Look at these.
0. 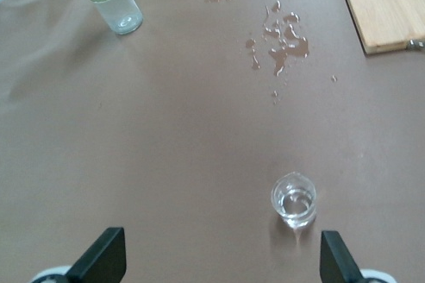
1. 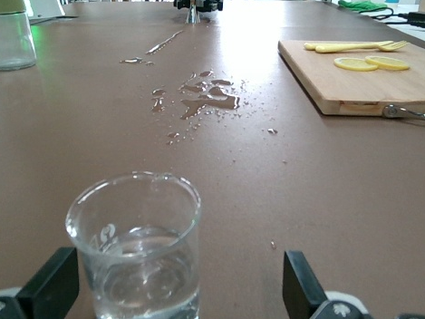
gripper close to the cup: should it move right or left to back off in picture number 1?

right

